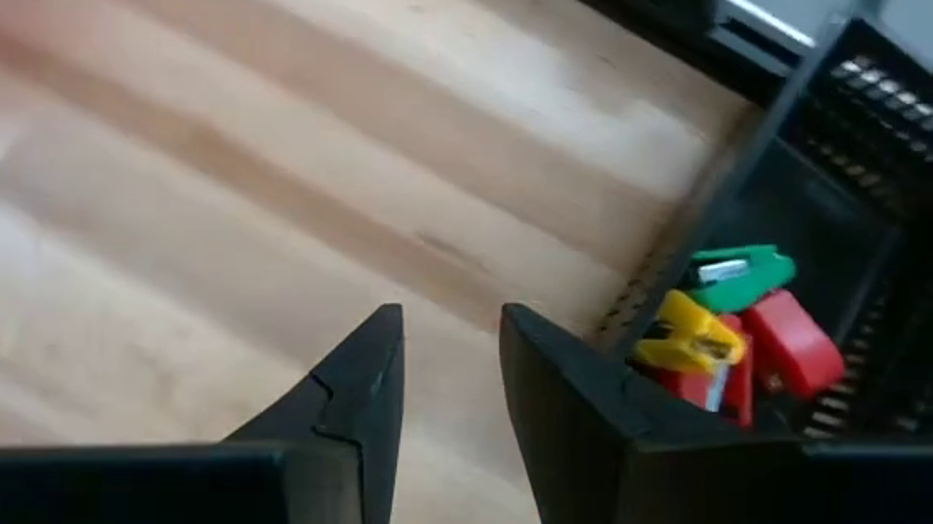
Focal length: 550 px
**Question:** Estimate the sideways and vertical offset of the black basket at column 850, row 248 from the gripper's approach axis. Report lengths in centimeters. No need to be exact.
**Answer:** Move 18 centimetres right and 3 centimetres down.

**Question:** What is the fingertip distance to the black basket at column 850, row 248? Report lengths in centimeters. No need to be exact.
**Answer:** My estimate: 21 centimetres.

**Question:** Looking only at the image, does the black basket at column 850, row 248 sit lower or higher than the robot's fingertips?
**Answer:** The black basket at column 850, row 248 is higher in the image.

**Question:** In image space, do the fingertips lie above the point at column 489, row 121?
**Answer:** No.

